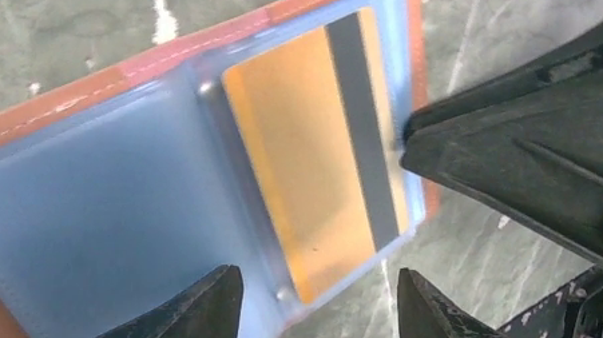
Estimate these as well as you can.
For alignment with the orange-gold credit card located at (300, 175), the direction of travel is left.
Aligning the TCP with the card holder located at (60, 215) requires a shift to the left.
